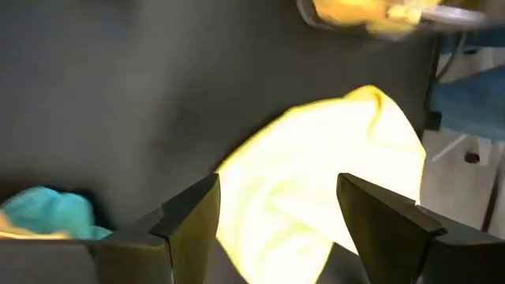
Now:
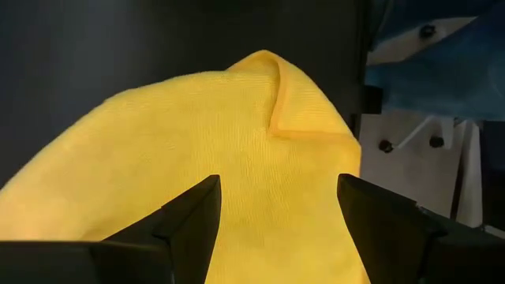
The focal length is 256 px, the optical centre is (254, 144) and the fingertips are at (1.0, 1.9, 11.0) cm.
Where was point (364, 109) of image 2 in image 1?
[426, 126]
